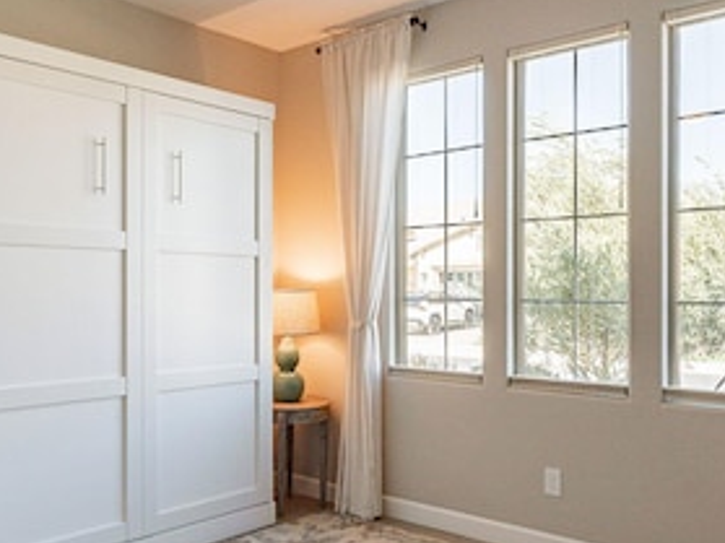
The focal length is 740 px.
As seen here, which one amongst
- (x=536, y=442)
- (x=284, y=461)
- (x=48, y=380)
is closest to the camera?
(x=48, y=380)

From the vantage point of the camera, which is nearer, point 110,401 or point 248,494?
point 110,401

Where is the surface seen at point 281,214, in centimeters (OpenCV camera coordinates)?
(-54, -36, 477)

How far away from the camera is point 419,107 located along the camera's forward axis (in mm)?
4240

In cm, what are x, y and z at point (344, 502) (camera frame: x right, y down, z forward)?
(-12, 133, 420)

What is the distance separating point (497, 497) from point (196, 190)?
85.6 inches

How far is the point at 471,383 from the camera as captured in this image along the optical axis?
391cm

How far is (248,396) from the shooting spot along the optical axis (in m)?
3.94

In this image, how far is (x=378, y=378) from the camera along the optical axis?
13.7 ft

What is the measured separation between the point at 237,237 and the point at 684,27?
2.31 metres

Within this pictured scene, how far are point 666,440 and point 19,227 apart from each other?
289cm

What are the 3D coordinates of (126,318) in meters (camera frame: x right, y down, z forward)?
(-1.10, 0.22, 3.36)

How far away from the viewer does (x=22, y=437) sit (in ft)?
9.76

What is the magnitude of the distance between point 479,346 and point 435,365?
1.02ft

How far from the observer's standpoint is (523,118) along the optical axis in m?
3.82

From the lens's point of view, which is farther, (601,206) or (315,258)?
(315,258)

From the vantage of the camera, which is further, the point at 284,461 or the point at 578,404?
the point at 284,461

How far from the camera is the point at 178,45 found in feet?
13.8

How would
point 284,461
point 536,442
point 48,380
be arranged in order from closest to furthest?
point 48,380, point 536,442, point 284,461

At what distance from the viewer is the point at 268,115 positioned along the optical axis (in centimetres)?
409

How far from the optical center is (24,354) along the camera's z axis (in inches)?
118

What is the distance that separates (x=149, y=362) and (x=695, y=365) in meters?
2.45

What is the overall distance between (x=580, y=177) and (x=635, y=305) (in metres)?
0.67
